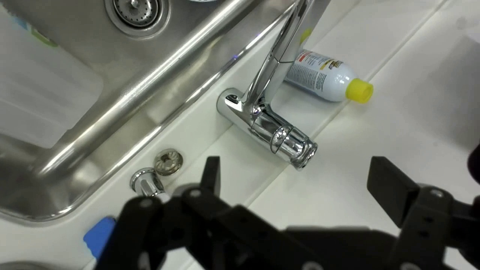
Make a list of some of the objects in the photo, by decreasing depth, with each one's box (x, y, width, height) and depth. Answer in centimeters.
- stainless steel sink: [0, 0, 295, 222]; 53.6 cm
- metal sink strainer: [104, 0, 65, 38]; 51.1 cm
- round metal cap: [154, 149, 29, 27]; 49.8 cm
- round metal cap: [130, 167, 35, 29]; 47.4 cm
- blue sponge: [83, 217, 33, 43]; 47.2 cm
- chrome faucet: [217, 0, 113, 170]; 44.6 cm
- white bottle yellow cap: [346, 78, 28, 26]; 42.4 cm
- translucent plastic container: [0, 5, 103, 142]; 41.0 cm

